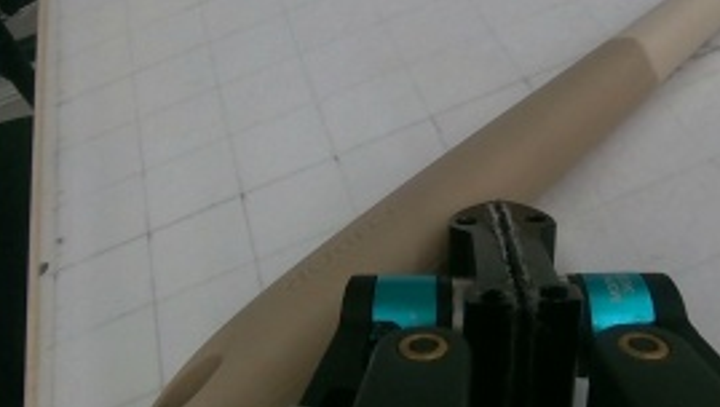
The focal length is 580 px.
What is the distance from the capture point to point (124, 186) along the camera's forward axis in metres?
0.154

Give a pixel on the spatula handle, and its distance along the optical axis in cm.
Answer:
[566, 113], 10.3 cm

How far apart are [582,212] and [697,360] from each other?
0.058 meters

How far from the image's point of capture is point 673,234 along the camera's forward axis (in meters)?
0.105

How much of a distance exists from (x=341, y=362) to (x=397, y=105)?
86mm

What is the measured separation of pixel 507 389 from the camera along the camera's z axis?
0.070 metres

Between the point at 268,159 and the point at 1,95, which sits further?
the point at 1,95

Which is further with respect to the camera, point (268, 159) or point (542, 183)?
point (268, 159)

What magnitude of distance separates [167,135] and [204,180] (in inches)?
0.85

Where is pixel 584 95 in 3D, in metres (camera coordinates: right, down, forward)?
(0.042, -0.020, 0.105)

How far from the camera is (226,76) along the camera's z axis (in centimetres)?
16.7

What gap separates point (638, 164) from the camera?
0.378 feet

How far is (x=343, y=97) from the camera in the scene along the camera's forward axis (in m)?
0.150

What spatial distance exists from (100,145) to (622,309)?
0.143 metres

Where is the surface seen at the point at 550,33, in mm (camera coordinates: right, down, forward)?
(47, -42, 142)

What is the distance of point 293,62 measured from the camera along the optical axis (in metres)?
0.163

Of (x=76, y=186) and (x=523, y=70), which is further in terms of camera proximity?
(x=76, y=186)

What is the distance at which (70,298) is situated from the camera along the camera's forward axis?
0.458ft
